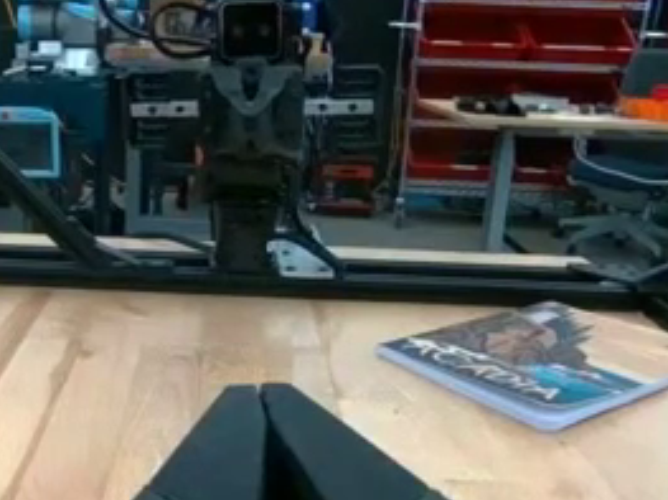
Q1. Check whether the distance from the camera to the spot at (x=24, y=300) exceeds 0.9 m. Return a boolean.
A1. False

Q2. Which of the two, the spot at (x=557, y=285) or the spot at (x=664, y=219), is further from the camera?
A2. The spot at (x=664, y=219)

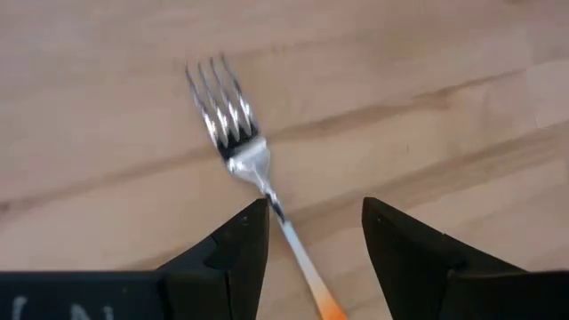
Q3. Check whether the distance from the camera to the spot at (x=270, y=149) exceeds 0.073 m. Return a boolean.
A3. True

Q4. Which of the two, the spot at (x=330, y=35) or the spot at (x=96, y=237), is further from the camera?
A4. The spot at (x=330, y=35)

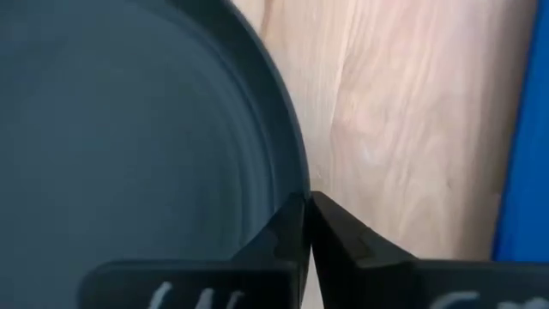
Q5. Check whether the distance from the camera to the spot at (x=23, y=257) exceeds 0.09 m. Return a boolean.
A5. True

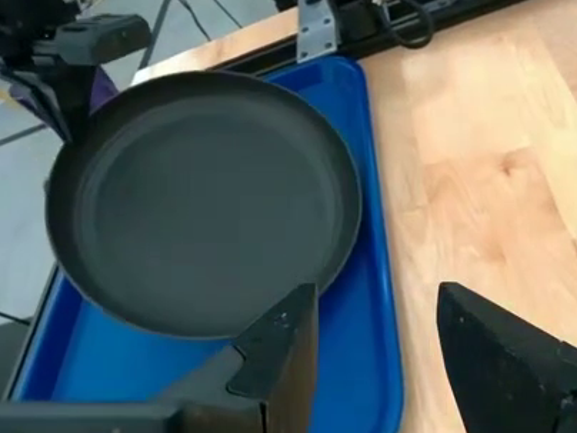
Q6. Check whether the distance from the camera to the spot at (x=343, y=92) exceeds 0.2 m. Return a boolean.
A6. True

